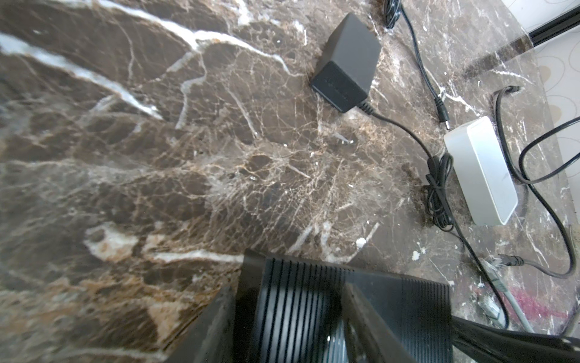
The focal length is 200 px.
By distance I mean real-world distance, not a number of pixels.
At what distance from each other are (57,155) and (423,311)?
193 millimetres

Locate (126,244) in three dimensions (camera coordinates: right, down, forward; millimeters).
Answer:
(-66, 24, 84)

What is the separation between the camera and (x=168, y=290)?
88 mm

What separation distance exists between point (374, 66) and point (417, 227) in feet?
0.42

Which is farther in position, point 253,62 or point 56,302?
point 253,62

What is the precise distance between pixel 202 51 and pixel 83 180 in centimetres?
8.2

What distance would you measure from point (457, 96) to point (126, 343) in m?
0.37

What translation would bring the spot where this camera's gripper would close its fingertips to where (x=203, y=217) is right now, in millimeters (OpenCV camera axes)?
(-40, -34, 5)

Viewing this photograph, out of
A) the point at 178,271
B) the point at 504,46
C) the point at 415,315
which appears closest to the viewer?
the point at 178,271

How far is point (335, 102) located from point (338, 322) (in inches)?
5.00

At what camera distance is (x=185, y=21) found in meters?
0.11

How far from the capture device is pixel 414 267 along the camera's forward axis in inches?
6.56

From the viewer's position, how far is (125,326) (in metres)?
0.08

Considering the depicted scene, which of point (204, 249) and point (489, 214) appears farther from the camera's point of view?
point (489, 214)

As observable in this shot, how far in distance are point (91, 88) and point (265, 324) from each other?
11.6 cm

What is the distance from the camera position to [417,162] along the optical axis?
0.19 m

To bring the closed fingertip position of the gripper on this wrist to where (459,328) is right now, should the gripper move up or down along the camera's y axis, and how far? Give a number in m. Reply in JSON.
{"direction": "down", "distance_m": 0.051}

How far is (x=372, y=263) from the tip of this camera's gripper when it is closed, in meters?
0.08

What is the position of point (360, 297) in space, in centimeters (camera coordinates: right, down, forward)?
(3.0, 4.4, 8.2)

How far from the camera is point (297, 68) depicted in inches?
5.61

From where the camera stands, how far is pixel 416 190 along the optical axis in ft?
0.61

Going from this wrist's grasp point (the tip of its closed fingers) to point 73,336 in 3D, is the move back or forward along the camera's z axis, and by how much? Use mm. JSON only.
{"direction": "back", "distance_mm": 21}

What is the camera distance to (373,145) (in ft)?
0.55

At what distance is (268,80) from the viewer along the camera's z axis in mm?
129

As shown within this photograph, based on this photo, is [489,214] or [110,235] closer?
[110,235]

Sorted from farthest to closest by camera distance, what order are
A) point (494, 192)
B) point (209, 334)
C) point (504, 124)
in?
point (504, 124) > point (494, 192) > point (209, 334)

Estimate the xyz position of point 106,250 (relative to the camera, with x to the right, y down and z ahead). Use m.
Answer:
(-0.072, 0.026, 0.081)
